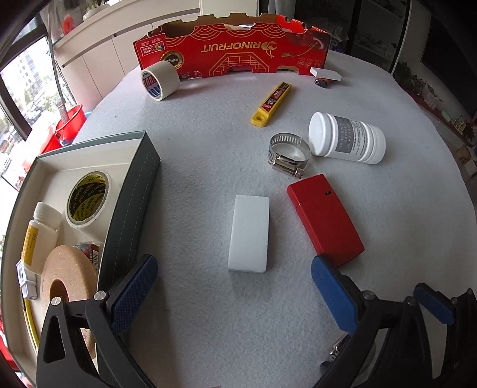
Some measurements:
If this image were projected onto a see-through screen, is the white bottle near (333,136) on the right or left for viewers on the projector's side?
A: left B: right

B: right

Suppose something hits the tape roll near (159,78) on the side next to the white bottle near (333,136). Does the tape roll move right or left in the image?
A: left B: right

A: left

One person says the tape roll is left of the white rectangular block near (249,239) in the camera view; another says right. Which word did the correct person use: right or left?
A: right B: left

B: left

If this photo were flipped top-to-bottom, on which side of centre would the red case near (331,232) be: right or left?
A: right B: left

A: right

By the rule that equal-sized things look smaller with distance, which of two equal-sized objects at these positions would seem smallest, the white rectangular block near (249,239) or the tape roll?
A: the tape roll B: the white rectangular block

A: the tape roll

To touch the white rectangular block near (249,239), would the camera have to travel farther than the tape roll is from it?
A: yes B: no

B: no

